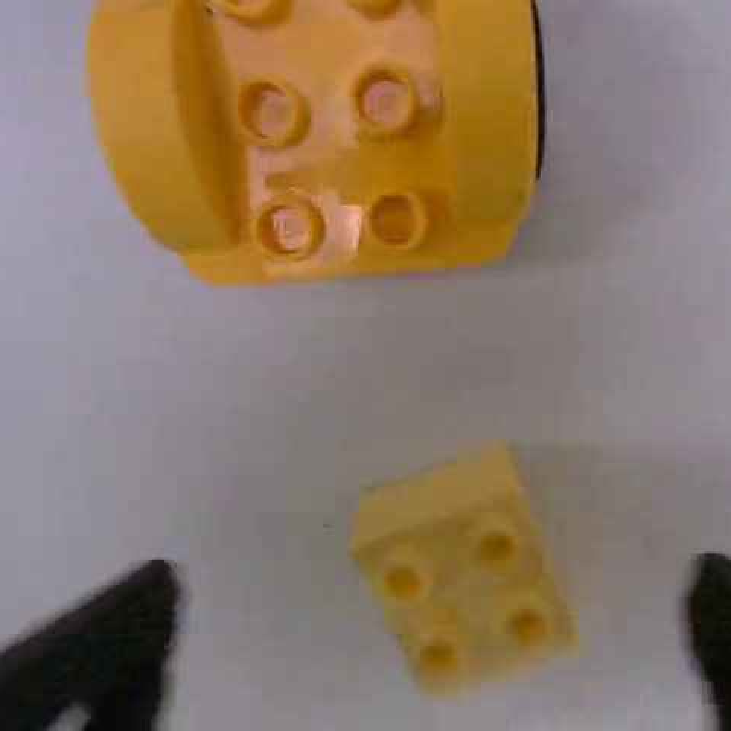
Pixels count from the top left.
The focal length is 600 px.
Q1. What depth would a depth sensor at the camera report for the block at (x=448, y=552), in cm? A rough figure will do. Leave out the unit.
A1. 10

